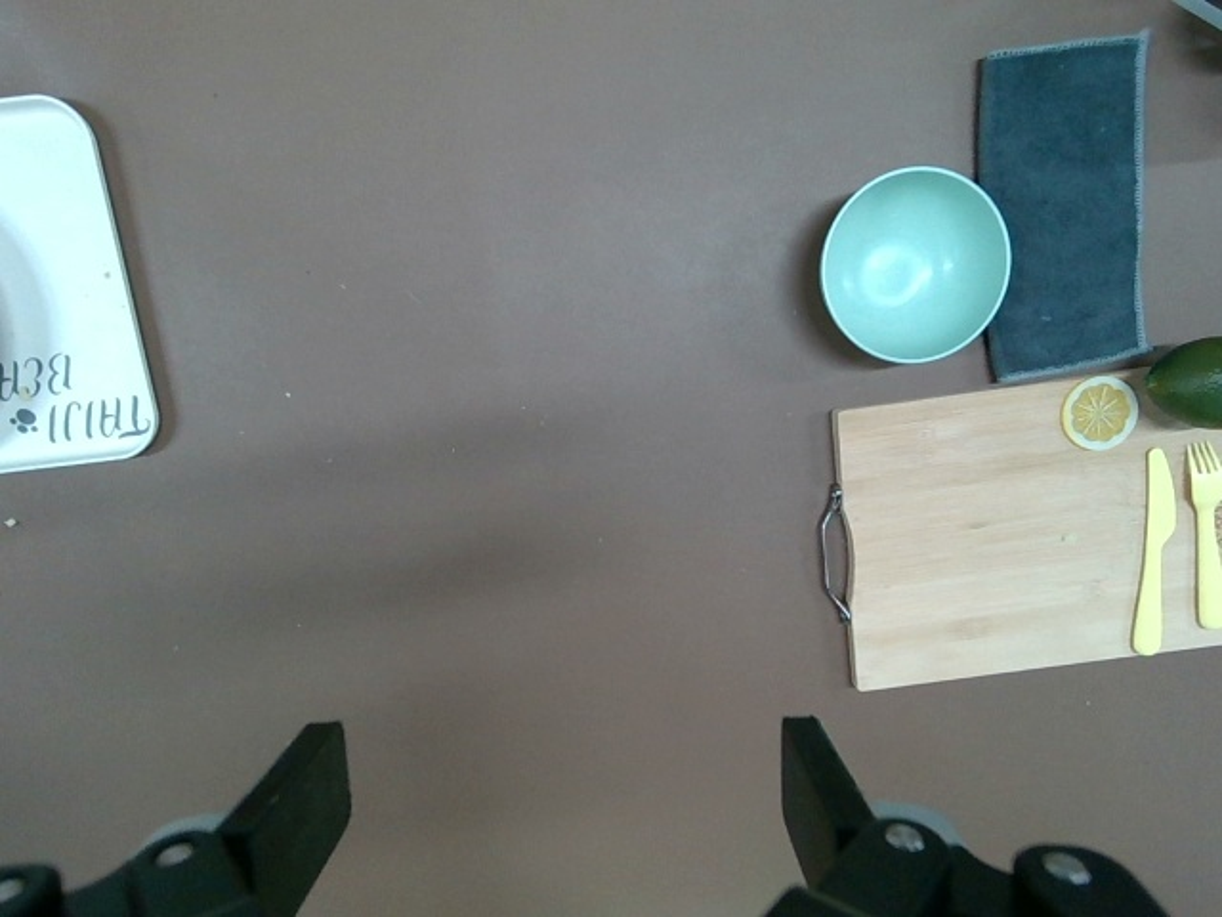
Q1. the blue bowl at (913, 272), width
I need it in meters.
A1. I'd say 0.130 m.

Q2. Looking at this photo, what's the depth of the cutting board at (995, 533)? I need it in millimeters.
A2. It's roughly 589 mm from the lens.

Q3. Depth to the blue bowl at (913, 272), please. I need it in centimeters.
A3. Somewhere near 55.5 cm.

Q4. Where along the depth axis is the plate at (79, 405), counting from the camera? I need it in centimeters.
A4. Estimated at 57.2 cm.

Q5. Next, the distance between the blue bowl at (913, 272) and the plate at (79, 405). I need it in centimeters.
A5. It's about 65.2 cm.

